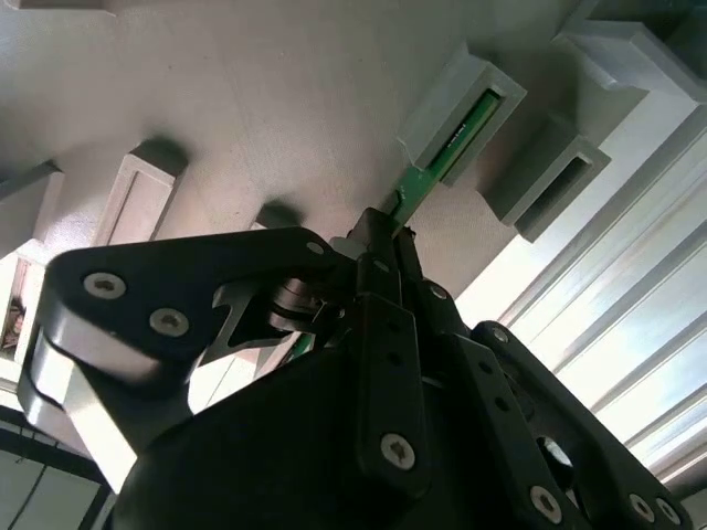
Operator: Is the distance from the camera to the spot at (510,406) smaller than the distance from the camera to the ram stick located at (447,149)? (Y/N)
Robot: Y
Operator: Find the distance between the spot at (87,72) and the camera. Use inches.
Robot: 5.5 inches
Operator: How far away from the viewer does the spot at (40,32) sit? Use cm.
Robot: 13.4 centimetres
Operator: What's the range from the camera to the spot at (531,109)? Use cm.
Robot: 14.7 centimetres
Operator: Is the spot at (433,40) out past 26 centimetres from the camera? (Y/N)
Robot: N
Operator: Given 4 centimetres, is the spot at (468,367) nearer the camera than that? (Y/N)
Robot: N
